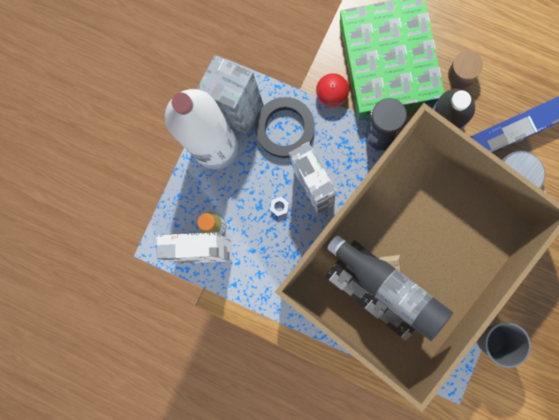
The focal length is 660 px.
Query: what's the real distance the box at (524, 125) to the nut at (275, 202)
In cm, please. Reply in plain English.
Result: The 3D distance between the box at (524, 125) and the nut at (275, 202) comes to 48 cm.
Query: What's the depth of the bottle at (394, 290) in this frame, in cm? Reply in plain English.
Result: The depth of the bottle at (394, 290) is 108 cm.
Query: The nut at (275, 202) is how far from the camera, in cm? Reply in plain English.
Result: From the lens, the nut at (275, 202) is about 125 cm away.
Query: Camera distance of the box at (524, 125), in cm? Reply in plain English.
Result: The box at (524, 125) is at a depth of 121 cm.
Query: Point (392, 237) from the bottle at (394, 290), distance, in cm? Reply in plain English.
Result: The segment joining point (392, 237) and the bottle at (394, 290) has a length of 18 cm.
